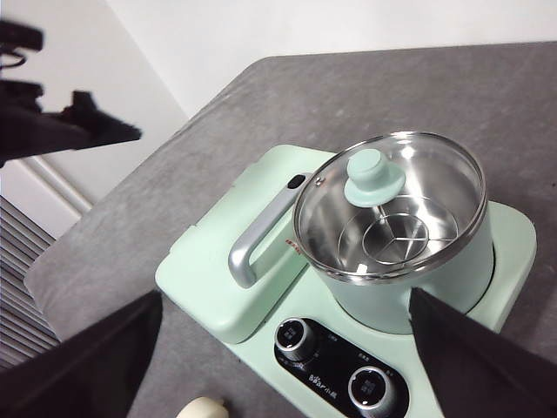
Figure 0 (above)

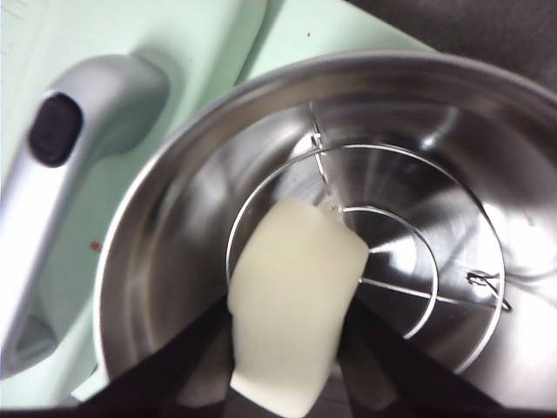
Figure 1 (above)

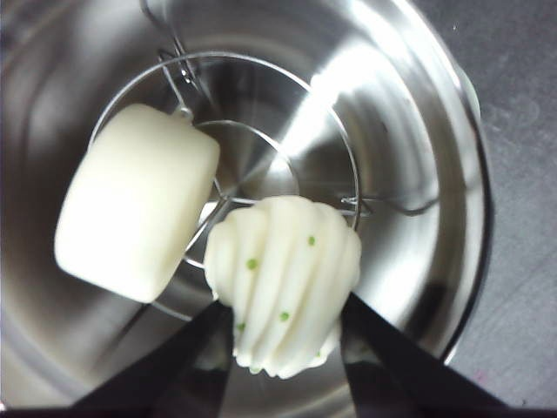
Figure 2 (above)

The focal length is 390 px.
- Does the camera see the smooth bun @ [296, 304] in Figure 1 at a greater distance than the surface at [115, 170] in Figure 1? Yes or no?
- No.
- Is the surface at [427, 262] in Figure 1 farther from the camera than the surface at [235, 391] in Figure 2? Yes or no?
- Yes.
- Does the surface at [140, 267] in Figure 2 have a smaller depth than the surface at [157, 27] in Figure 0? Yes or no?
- Yes.
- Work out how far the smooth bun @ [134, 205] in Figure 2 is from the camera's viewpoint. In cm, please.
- 11.2cm.
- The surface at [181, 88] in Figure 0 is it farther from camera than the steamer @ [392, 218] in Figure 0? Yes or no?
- Yes.
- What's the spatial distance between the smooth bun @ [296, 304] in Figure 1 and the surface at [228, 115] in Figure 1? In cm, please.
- 5.8cm.
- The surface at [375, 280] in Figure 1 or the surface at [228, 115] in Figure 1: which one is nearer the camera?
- The surface at [228, 115] in Figure 1.
